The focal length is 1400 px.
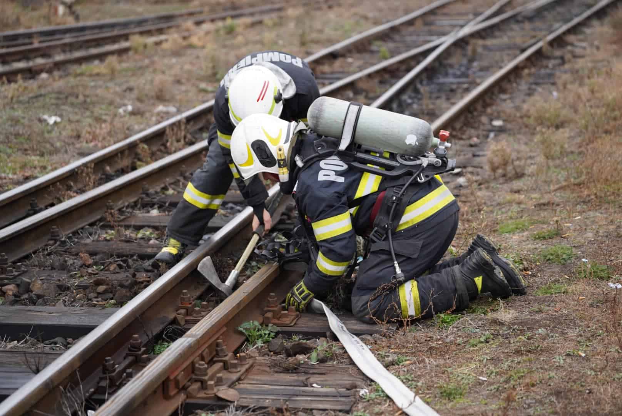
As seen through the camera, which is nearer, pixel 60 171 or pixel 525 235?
pixel 525 235

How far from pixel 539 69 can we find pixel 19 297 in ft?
52.7

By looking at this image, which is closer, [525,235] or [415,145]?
[415,145]

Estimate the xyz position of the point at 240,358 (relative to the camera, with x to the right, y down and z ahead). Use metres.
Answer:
(-0.39, 0.85, 7.86)

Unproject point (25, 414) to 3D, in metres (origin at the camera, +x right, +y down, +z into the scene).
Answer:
(-1.30, 0.94, 6.37)

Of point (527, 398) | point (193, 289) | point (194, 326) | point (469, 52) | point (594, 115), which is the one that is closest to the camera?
point (527, 398)

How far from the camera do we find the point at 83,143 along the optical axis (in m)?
17.1

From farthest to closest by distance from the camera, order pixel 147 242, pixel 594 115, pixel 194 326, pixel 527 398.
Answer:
pixel 594 115
pixel 147 242
pixel 194 326
pixel 527 398

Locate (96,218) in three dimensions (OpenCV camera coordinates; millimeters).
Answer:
(-1915, 94, 12484)

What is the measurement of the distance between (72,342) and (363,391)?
2.21 metres

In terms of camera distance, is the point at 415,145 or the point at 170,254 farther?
the point at 170,254

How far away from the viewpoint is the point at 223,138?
1079 cm

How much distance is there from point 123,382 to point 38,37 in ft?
74.7

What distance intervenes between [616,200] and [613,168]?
27.6 inches

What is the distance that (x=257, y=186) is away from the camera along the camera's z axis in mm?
10094

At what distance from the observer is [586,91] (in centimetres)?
1956

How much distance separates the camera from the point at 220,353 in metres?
7.87

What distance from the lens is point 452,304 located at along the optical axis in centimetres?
890

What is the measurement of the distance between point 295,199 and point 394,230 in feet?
2.20

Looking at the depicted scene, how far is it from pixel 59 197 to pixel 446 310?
5.43m

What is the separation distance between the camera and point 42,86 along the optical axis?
21656 millimetres

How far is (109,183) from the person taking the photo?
43.5ft

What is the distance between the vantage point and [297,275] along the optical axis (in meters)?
10.4
